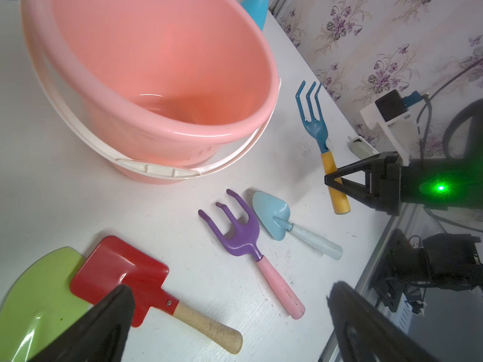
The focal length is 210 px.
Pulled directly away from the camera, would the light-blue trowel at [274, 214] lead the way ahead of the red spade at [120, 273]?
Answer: yes
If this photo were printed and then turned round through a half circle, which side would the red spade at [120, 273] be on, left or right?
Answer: right
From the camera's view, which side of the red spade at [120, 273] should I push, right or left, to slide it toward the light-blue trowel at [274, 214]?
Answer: left
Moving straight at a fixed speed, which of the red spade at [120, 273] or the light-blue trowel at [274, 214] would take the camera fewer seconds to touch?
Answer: the red spade
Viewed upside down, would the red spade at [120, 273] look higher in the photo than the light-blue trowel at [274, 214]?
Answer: yes
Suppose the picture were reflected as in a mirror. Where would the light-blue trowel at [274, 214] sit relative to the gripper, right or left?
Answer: left
